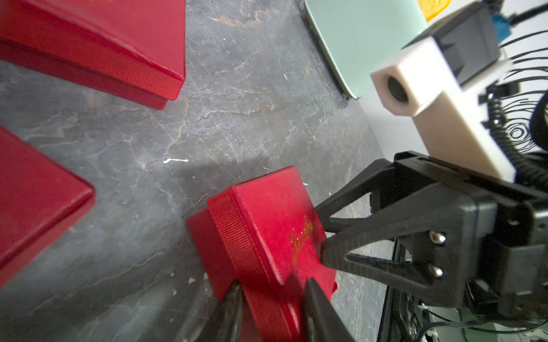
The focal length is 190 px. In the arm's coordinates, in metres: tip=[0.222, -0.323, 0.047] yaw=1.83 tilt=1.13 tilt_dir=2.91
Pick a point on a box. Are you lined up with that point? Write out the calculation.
Box: at (267, 225)
Spot straight below the gripper: (272, 281)
Gap right in the image ≈ -0.012 m
Gap up in the image ≈ 0.023 m
Image right, in the arm's axes = (cos(yaw), sin(yaw)) = (cos(1.83), sin(1.83)) = (-0.256, 0.967)
Image up, in the arm's axes = (-sin(yaw), cos(yaw)) = (-0.967, -0.256)
Move = gap right * image right + gap up * image up = -0.012 * (-0.256, 0.967) + 0.023 * (-0.967, -0.256) = (-0.019, -0.017) m
Goal = tip + move = (0.222, -0.323) + (-0.019, -0.017) = (0.203, -0.340) m
Length of the move = sqrt((-0.019)^2 + (-0.017)^2) = 0.025 m
Lined up (within 0.02 m)? 0.025 >= 0.02, so no
